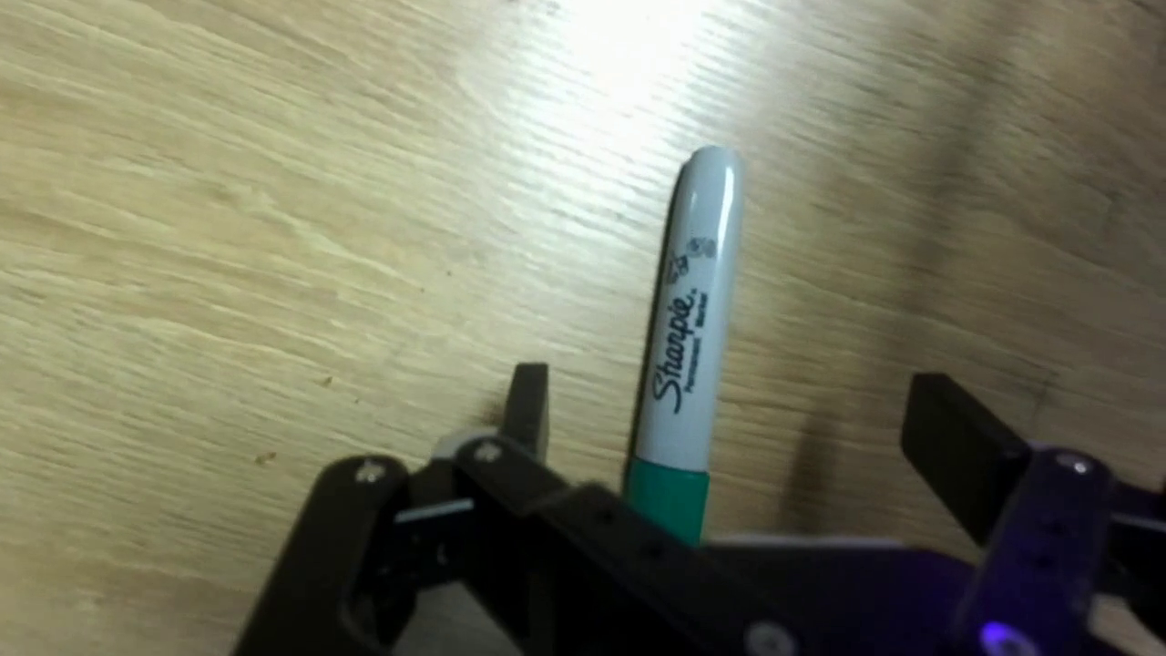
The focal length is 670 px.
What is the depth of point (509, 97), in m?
0.189
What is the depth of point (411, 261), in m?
0.187
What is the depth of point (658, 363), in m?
0.183
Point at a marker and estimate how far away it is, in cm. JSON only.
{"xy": [666, 493], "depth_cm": 17.8}
